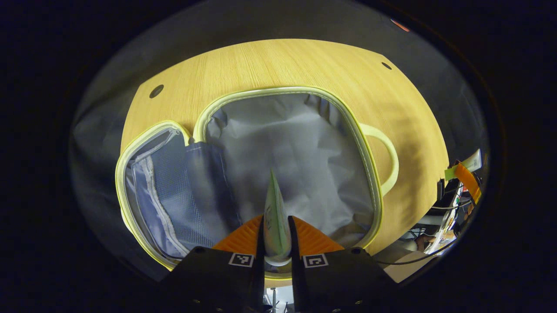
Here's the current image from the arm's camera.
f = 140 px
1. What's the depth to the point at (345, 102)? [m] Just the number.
0.278
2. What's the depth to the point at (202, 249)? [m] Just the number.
0.061
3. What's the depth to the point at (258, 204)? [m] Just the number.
0.211
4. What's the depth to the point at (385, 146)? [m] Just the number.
0.262
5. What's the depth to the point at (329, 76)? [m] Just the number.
0.290
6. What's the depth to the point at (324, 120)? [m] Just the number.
0.237
